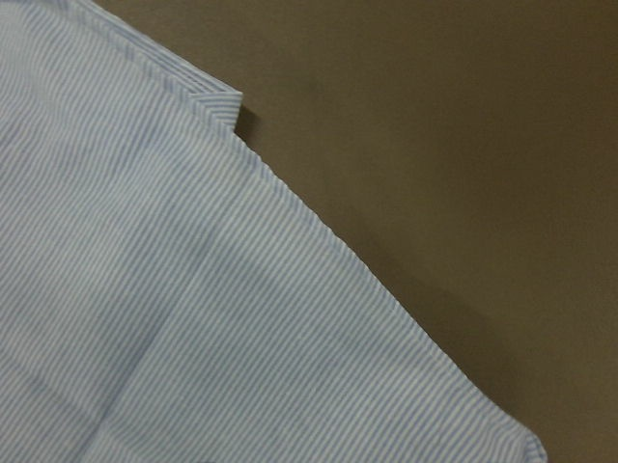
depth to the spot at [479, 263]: 8 inches.
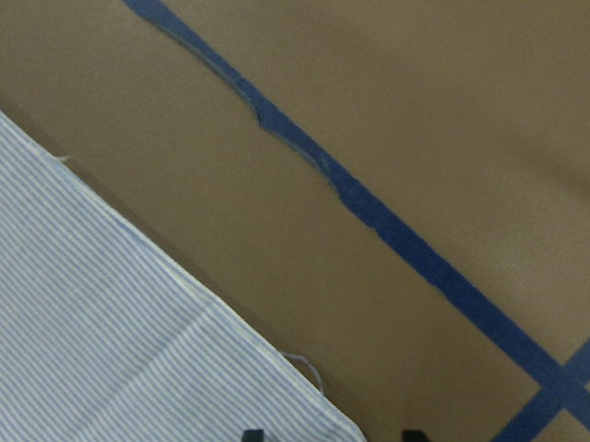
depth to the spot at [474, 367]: 6 inches.
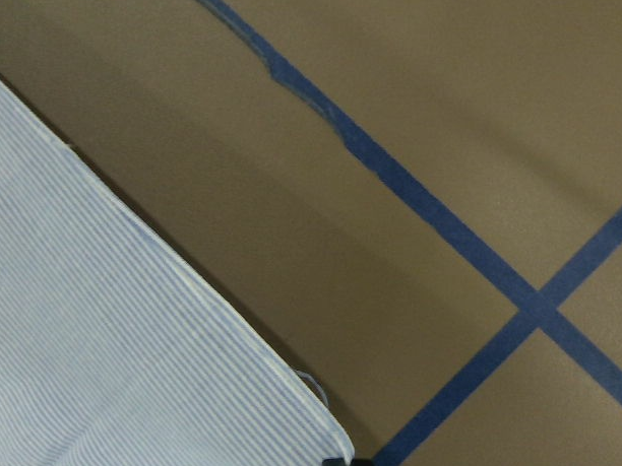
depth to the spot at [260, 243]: 8 inches.
